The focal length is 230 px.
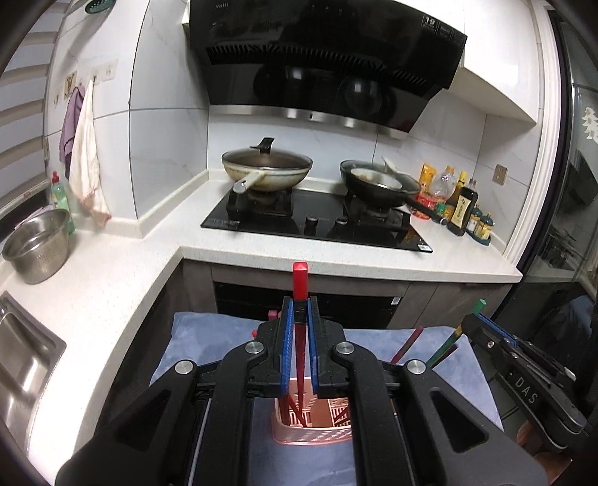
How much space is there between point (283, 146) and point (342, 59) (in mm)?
490

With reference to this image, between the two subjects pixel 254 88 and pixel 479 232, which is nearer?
pixel 254 88

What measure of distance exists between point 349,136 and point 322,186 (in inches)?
10.59

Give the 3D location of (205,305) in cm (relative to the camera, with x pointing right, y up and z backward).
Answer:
(-30.6, -20.5, -69.0)

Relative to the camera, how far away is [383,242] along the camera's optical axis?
27.77 inches

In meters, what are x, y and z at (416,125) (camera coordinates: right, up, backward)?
(0.572, 0.576, -0.914)

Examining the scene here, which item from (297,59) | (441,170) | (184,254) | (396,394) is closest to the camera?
(396,394)

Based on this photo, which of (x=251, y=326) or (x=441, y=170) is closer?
(x=251, y=326)

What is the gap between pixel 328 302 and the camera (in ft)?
2.244

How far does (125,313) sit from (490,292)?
119.6cm

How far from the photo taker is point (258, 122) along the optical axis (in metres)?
0.930

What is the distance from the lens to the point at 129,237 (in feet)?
1.767

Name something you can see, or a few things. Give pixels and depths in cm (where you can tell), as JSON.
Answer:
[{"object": "frying pan", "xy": [378, 182]}, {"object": "white counter", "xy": [373, 259], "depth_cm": 62.7}, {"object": "pink perforated utensil basket", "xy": [310, 436], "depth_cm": 21.2}, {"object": "steel bowl", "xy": [37, 244]}, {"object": "lidded wok", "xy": [266, 167], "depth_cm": 66.4}, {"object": "red chopstick", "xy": [299, 284]}]

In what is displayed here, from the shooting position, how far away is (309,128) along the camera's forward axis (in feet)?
3.102

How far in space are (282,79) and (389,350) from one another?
36.70 inches

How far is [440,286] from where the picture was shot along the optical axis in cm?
66.0

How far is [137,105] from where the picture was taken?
0.400 meters

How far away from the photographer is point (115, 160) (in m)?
0.435
